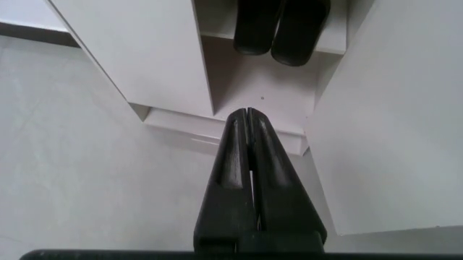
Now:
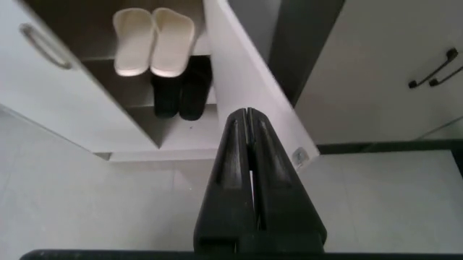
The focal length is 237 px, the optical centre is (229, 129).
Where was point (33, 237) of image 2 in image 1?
[46, 188]
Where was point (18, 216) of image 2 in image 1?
[38, 159]
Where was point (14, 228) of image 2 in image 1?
[30, 172]
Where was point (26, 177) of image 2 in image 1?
[58, 120]
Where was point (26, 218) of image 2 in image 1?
[45, 164]
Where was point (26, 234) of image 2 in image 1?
[40, 182]
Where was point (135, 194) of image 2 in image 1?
[171, 167]
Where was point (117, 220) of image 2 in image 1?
[142, 193]
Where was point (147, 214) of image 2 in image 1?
[180, 195]
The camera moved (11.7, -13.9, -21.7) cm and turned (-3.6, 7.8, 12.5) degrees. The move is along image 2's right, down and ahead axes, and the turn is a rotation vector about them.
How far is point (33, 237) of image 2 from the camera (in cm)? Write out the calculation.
Match in image 1: (46, 188)
Lens distortion: small
Corrected for the turn = (46, 188) rotated by (3.6, -7.8, -12.5) degrees = (11, 224)
Shift in x = 11 - 33 = -22 px
Pixels from centre = 11 - 229 = -218 px
Depth = (focal length * move right - pixels from centre * move ahead) / shift = (237 * 11.7 - (-218) * (-21.7)) / (-22) = (2772.9 - 4730.6) / (-22) = -1957.7 / (-22) = 89.0 cm
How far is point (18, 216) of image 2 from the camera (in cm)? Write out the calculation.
Match in image 1: (38, 159)
Lens distortion: small
Corrected for the turn = (38, 159) rotated by (3.6, -7.8, -12.5) degrees = (-8, 196)
Shift in x = -8 - 18 = -26 px
Pixels from centre = -8 - 229 = -237 px
Depth = (focal length * move right - pixels from centre * move ahead) / shift = (237 * 11.7 - (-237) * (-21.7)) / (-26) = (2772.9 - 5142.9) / (-26) = -2370 / (-26) = 91.2 cm
